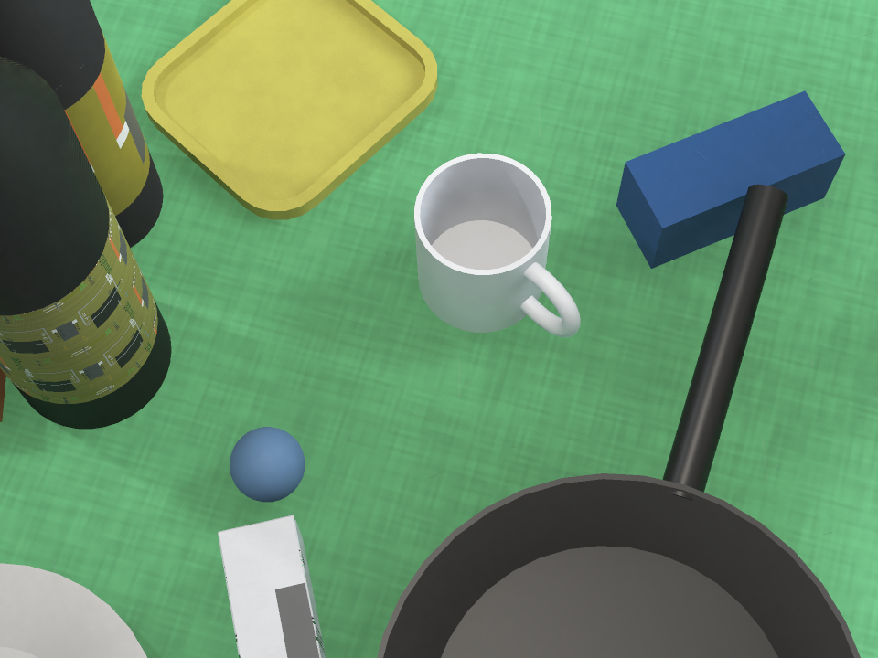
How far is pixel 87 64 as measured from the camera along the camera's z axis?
68.7 cm

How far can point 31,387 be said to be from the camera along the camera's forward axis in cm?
73.5

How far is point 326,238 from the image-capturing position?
32.80 inches

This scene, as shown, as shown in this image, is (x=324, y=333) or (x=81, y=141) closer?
(x=81, y=141)

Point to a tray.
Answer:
(289, 96)

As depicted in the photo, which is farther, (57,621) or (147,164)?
(147,164)

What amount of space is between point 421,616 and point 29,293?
24.9 centimetres

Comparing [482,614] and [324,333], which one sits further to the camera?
[324,333]

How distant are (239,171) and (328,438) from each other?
6.93 inches

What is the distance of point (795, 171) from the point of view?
2.587 feet

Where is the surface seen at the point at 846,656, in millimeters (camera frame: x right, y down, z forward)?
(197, 159, 693)

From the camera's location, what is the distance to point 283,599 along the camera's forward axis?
703 millimetres

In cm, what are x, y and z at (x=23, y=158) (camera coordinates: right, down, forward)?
(-16.6, -6.8, 57.2)

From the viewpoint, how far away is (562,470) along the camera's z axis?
0.776 m

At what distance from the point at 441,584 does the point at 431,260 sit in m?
0.168

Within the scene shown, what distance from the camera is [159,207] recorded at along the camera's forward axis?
2.751 feet

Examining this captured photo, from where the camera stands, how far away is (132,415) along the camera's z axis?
2.596ft

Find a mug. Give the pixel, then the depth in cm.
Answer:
(488, 234), 82.8 cm

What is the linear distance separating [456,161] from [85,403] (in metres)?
0.235
